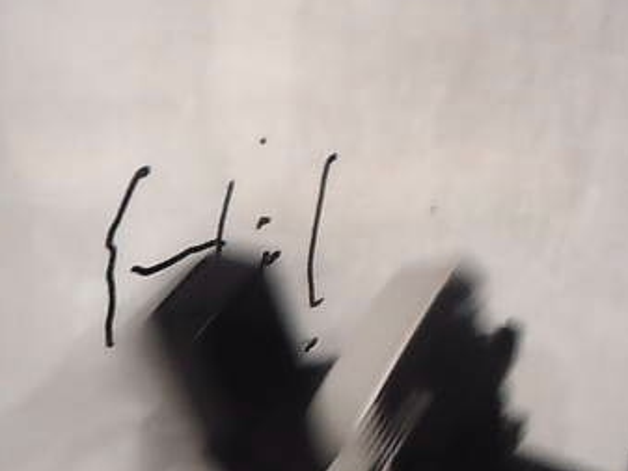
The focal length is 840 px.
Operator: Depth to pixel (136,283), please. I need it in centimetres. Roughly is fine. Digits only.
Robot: 34
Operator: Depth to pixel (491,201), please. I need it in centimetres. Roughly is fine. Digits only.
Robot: 44
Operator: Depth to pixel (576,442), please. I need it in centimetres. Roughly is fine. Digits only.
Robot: 56
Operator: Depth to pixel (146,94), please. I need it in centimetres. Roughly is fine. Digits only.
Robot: 32
